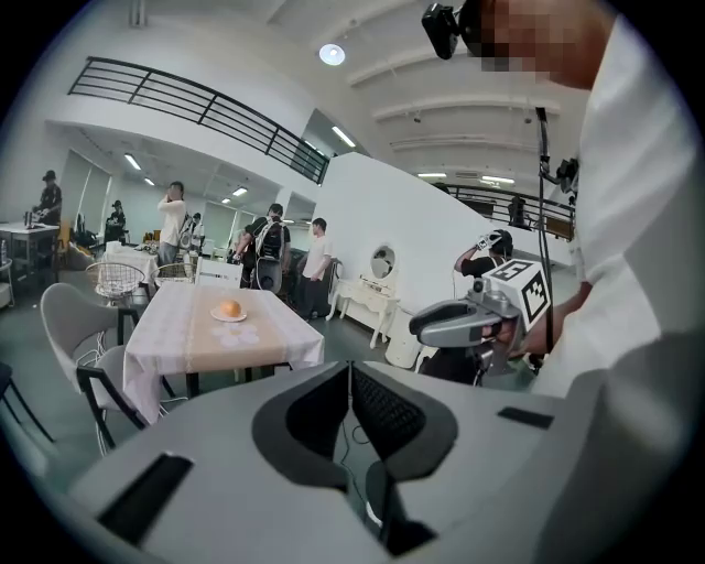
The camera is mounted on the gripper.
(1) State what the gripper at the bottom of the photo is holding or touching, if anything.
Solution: The gripper isn't holding anything; its jaws are empty.
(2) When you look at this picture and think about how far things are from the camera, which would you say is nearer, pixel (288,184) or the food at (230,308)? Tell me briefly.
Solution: It's the food at (230,308).
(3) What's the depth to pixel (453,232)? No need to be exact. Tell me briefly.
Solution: Approximately 220 cm.
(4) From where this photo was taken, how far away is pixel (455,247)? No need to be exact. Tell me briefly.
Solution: It's 218 cm away.
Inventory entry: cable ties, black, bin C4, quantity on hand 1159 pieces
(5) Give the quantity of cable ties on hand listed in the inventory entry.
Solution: The entry lists 1159 pieces on hand.
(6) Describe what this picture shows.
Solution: A fisheye view from a gripper shows a large white room with a cloth-covered table, chairs, a white vanity with a mirror, and several people standing around, including one close by on the right.
